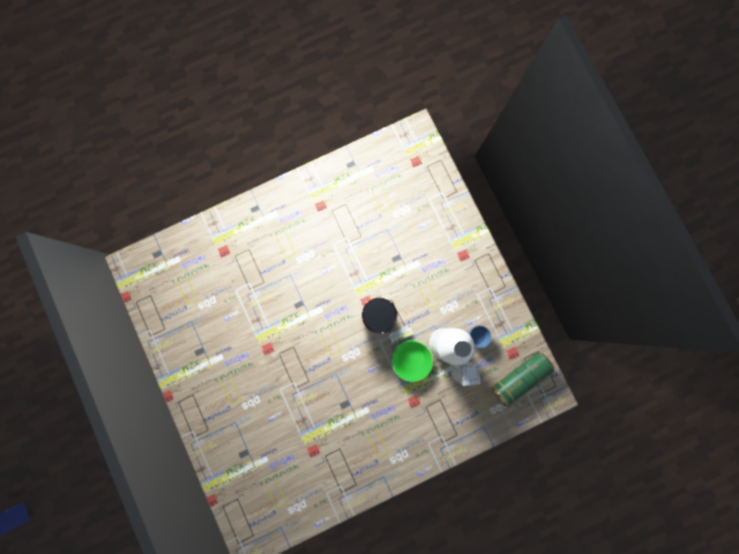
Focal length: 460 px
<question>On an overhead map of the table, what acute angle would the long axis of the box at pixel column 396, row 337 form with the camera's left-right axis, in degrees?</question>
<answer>24 degrees</answer>
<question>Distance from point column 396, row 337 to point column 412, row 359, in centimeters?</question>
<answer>6.2 cm</answer>
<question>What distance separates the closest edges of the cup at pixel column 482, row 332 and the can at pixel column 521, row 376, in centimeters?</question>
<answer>8.0 cm</answer>
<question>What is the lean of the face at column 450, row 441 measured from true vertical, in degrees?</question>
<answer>90 degrees</answer>
